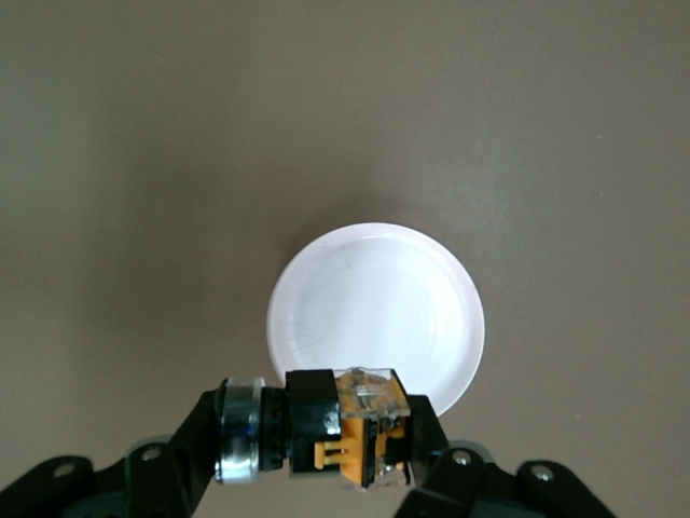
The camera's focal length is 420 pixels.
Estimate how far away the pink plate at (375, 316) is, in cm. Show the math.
Physical size: about 18.4 cm
Edge pixels: (276, 285), (484, 336)
Size in the image = sqrt((484 - 276)^2 + (336 - 285)^2) = 214 px
Distance from the camera = focal length * physical size / size in the image = 420 * 18.4 / 214 = 36.1 cm
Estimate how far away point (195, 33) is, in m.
0.37
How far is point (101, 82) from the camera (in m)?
0.38
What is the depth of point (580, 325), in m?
0.36
